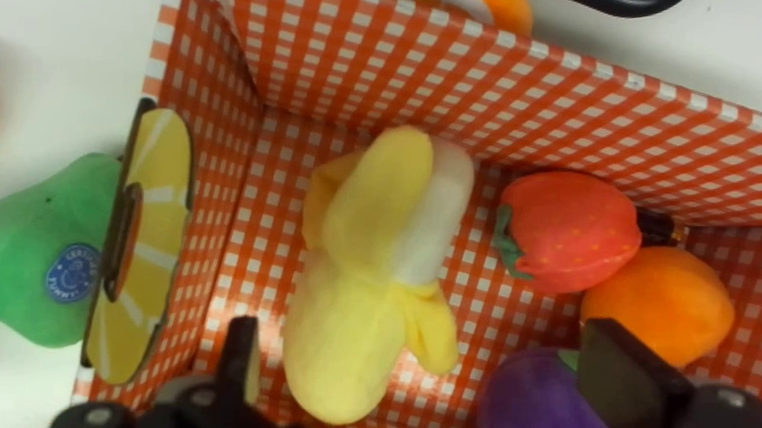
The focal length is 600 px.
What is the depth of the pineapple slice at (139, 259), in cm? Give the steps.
Physical size ≈ 7.8 cm
Edges: (110, 384), (175, 111)
Apparent size = sqrt((175 - 110)^2 + (384 - 111)^2) = 281 px
Distance = focal length * physical size / apparent size = 600 * 7.8 / 281 = 16.7 cm
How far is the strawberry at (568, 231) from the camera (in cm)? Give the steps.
Physical size ≈ 5.0 cm
Edges: (568, 170), (568, 293)
Apparent size = 293 - 170 = 123 px
Distance = focal length * physical size / apparent size = 600 * 5.0 / 123 = 24.4 cm
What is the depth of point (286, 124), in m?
0.269
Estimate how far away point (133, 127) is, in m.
0.179
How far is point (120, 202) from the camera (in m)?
0.179
